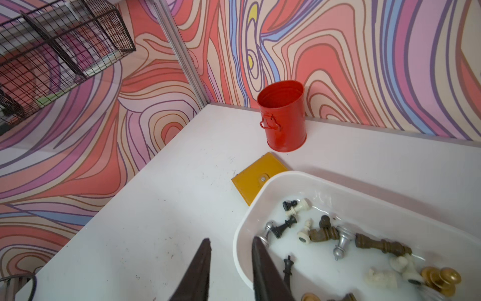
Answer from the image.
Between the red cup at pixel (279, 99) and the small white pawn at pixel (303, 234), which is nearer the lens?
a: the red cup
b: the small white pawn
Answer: b
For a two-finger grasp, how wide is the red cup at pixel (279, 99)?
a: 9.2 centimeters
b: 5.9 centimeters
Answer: a
